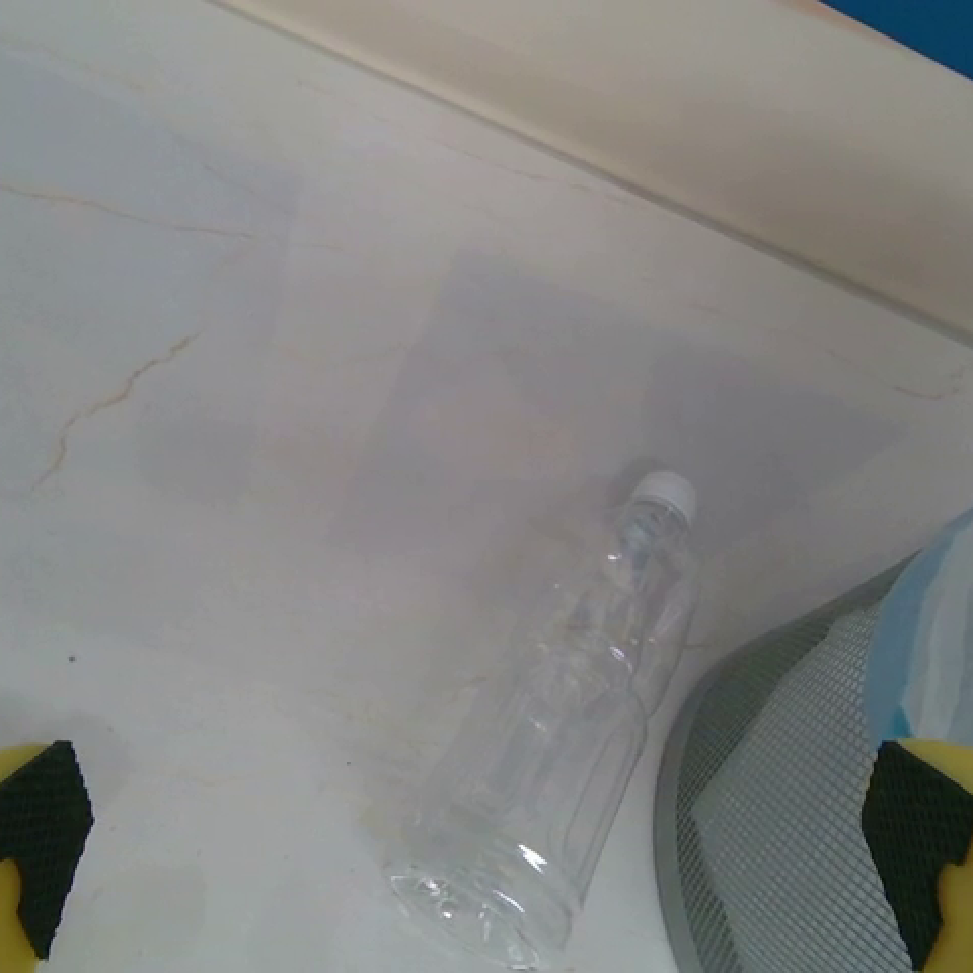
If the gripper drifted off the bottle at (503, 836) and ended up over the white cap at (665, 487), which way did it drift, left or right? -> Right
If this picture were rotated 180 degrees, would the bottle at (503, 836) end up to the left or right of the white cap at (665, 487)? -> Right
